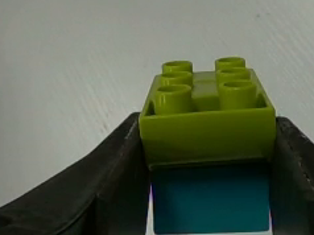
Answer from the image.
Operator: What distance is there between the lime green lego at (x=207, y=115) and the teal lego at (x=211, y=201)?
Robot: around 2.6 centimeters
Operator: Distance of the lime green lego at (x=207, y=115) from the lens?
Robot: around 11.9 centimeters
Operator: What depth would a depth sensor at the camera report for the teal lego at (x=211, y=201)?
Robot: around 13.0 centimeters
Operator: If you measured the teal lego at (x=211, y=201) with a tape, what would you get along its longest side?
Robot: around 2.9 centimeters
